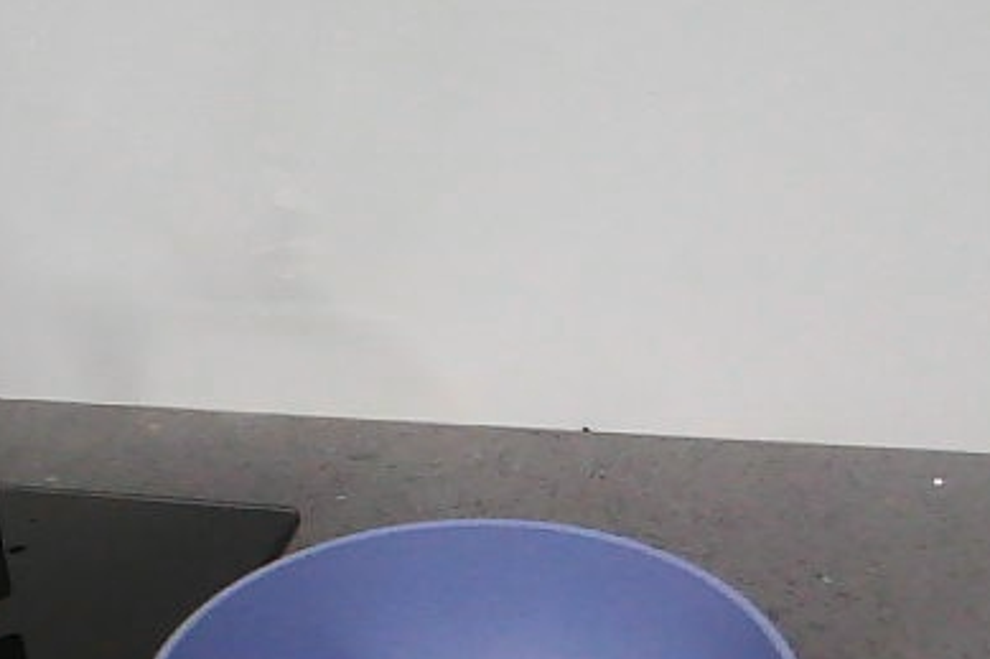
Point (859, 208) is 10 cm above the counter.
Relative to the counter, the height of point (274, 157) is 12 cm.
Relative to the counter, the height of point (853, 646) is 0 cm.
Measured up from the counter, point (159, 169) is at 12 cm.
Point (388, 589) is 6 cm above the counter.
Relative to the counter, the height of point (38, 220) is 9 cm.
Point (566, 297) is 6 cm above the counter.
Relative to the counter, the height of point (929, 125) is 13 cm.
